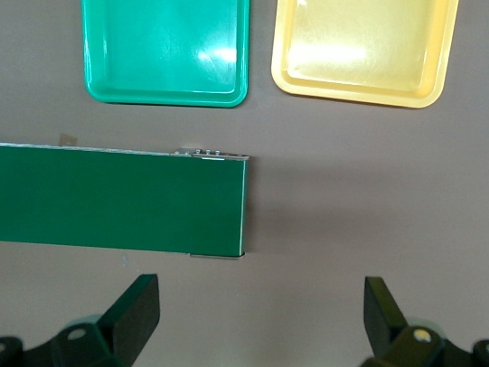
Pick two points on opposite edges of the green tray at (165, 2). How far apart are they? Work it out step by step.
True size ≈ 25.1 cm
Opposite edges: (83, 23), (248, 23)
Size in the image = 248 − 83 = 165 px
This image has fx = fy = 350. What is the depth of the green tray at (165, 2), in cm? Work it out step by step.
Depth = focal length × true size ÷ size in the image = 350 × 25.1 ÷ 165 = 53.2 cm
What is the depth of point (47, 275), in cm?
61.3
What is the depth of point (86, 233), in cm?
52.4
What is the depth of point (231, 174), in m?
0.515
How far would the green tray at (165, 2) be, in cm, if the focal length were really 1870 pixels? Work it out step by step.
Depth = focal length × true size ÷ size in the image = 1870 × 25.1 ÷ 165 = 284.5 cm
